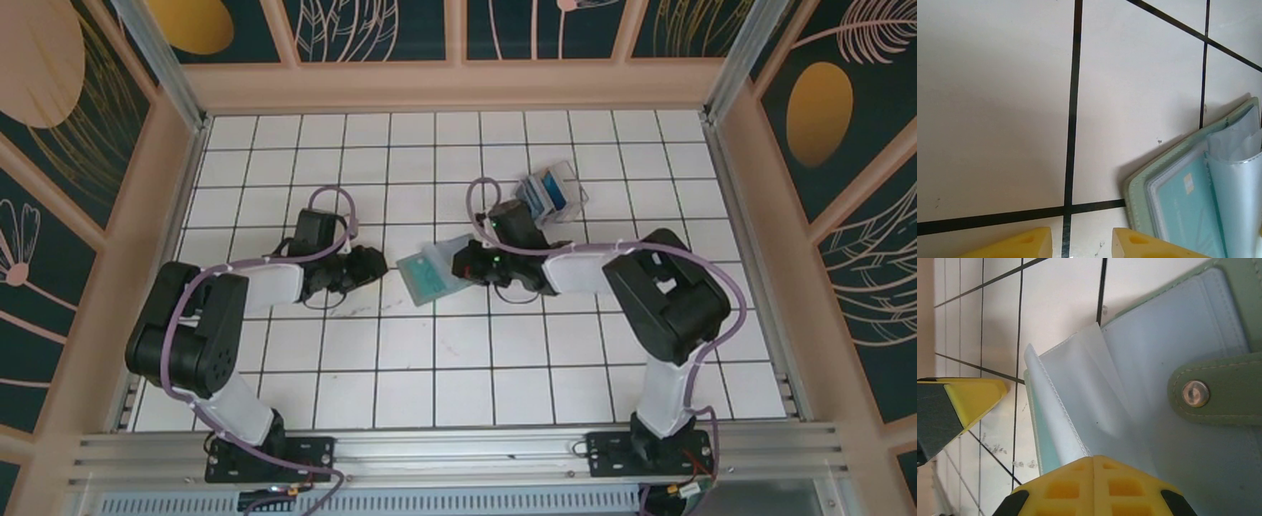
* **left/right shift for the card holder near [1205, 197]:** Right by 7.6 cm
* **fingertip advance needed to reach the card holder near [1205, 197]:** 5.3 cm
